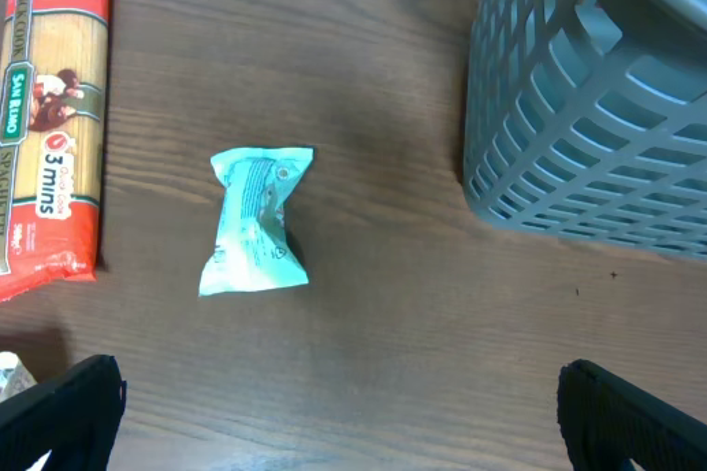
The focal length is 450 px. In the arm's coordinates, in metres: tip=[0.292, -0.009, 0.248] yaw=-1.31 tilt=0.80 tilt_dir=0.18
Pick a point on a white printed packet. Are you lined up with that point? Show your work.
White printed packet: pixel (252, 264)
Where the gripper would land if it went straight down: (311, 383)
Offset right in the image: about -0.047 m
Offset up in the image: about 0.081 m
Image right, in the arm's axes = (cos(yaw), sin(yaw)) = (cos(-1.31), sin(-1.31)) = (0.258, -0.966)
Image up, in the arm's axes = (-sin(yaw), cos(yaw)) = (0.966, 0.258)
Move = offset right * image right + offset up * image up = -0.047 * (0.258, -0.966) + 0.081 * (0.966, 0.258) = (0.066, 0.066) m
Goal = tip + move = (0.292, -0.009) + (0.066, 0.066) = (0.358, 0.057) m
Distance to move = sqrt(0.066^2 + 0.066^2) = 0.093 m
Lined up (within 0.02 m)? 0.093 >= 0.02, so no
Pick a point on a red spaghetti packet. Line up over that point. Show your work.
Red spaghetti packet: pixel (40, 211)
Where the gripper would land if it went straight down: (311, 383)
Offset right in the image: about -0.208 m
Offset up in the image: about 0.119 m
Image right, in the arm's axes = (cos(yaw), sin(yaw)) = (cos(-1.31), sin(-1.31)) = (0.258, -0.966)
Image up, in the arm's axes = (-sin(yaw), cos(yaw)) = (0.966, 0.258)
Move = offset right * image right + offset up * image up = -0.208 * (0.258, -0.966) + 0.119 * (0.966, 0.258) = (0.061, 0.232) m
Goal = tip + move = (0.292, -0.009) + (0.061, 0.232) = (0.353, 0.223) m
Distance to move = sqrt(0.061^2 + 0.232^2) = 0.240 m
Already lined up (within 0.02 m)? 0.240 >= 0.02, so no
